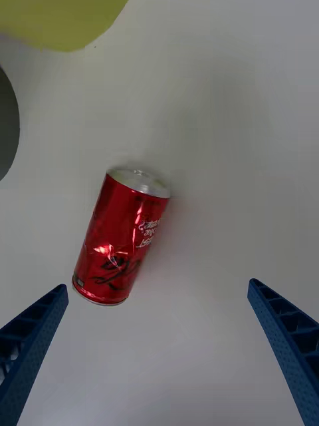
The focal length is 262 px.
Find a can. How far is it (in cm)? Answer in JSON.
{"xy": [123, 238], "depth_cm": 19.0}
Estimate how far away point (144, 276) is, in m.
0.242
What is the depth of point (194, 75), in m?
0.200
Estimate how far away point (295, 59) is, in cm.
17.0
